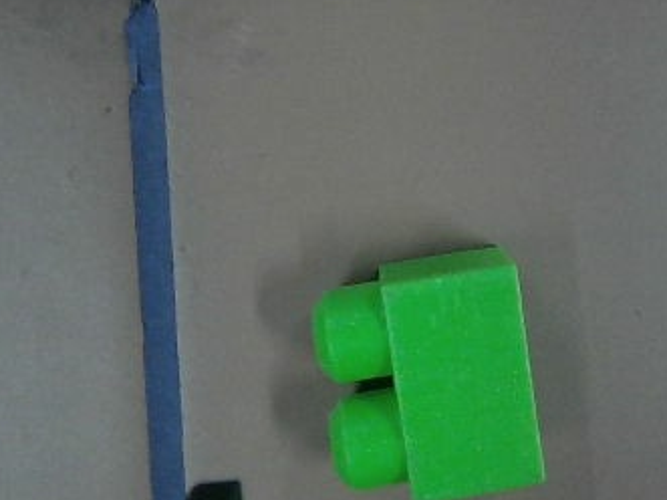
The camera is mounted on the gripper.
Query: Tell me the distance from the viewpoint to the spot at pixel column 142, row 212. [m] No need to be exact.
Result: about 0.28 meters
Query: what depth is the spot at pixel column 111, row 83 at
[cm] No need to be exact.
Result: about 28 centimeters
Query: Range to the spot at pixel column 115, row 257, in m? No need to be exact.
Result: about 0.29 meters
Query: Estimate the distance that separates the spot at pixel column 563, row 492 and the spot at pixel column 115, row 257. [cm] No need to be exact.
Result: about 15 centimeters
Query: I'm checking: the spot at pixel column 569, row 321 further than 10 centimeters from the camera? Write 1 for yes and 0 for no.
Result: 1
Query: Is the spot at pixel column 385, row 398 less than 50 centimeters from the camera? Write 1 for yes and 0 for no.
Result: 1
